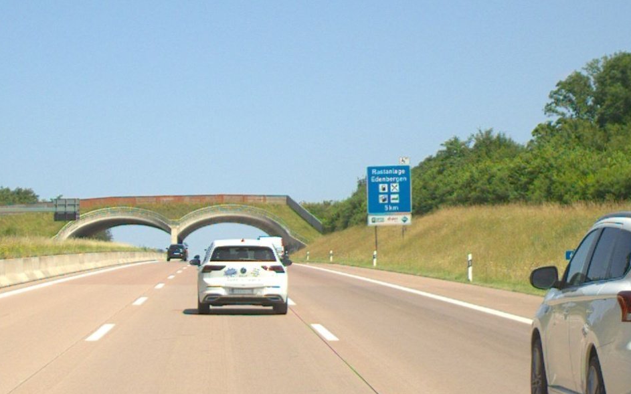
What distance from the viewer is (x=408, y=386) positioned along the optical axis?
883 inches

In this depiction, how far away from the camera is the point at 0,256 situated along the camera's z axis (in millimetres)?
63784

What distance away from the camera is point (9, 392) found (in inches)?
840

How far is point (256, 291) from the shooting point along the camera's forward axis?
4176 centimetres

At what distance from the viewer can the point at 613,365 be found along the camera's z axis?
51.0 feet

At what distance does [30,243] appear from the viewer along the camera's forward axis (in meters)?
75.6

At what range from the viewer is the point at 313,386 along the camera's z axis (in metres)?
22.3
